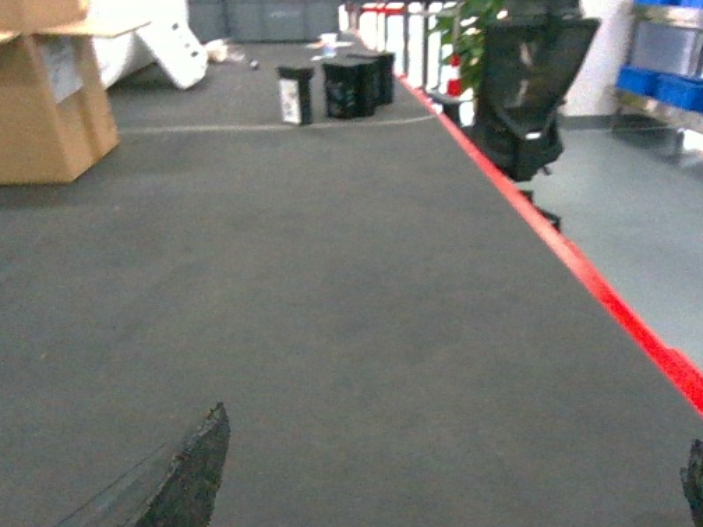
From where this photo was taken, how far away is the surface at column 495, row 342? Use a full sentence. From the viewpoint of this photo, the surface at column 495, row 342 is 58.2 centimetres away.
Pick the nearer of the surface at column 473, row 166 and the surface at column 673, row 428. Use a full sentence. Looking at the surface at column 473, row 166 and the surface at column 673, row 428, what sits nearer the lens is the surface at column 673, row 428.
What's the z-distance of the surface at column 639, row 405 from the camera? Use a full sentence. The z-distance from the camera to the surface at column 639, row 405 is 48.6 centimetres.
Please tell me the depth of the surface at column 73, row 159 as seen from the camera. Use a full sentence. In camera coordinates, the surface at column 73, row 159 has a depth of 105.7 centimetres.
